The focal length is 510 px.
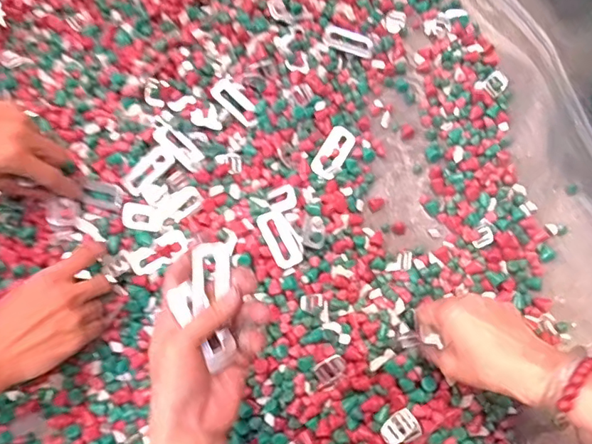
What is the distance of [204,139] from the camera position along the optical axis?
57.2cm

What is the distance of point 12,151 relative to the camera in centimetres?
48.8

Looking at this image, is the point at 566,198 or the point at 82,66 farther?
the point at 82,66

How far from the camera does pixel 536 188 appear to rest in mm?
531

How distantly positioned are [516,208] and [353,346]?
22.6 cm

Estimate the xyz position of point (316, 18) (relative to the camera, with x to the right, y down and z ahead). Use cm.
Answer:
(2.4, -23.0, 57.7)

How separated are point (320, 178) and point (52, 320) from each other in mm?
294

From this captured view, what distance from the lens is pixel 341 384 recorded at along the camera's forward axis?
479mm

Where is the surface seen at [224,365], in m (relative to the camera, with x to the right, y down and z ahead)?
(-0.050, 0.102, 0.366)

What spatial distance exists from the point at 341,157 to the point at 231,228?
143 mm

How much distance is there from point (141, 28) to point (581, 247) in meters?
0.533

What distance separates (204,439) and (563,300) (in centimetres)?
37.4

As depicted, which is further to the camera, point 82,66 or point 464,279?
point 82,66

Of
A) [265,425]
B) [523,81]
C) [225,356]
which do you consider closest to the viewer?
[225,356]

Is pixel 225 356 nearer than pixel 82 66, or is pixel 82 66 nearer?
pixel 225 356

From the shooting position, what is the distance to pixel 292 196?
531 millimetres

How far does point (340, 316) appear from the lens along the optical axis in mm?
506

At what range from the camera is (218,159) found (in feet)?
1.861

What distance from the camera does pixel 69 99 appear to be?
22.93 inches

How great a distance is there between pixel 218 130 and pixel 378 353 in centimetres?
29.5

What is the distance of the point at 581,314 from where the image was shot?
494 mm

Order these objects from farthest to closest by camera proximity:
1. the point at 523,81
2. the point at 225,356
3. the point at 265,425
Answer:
the point at 523,81
the point at 265,425
the point at 225,356

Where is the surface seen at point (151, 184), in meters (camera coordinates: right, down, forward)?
(-0.151, -0.039, 0.548)
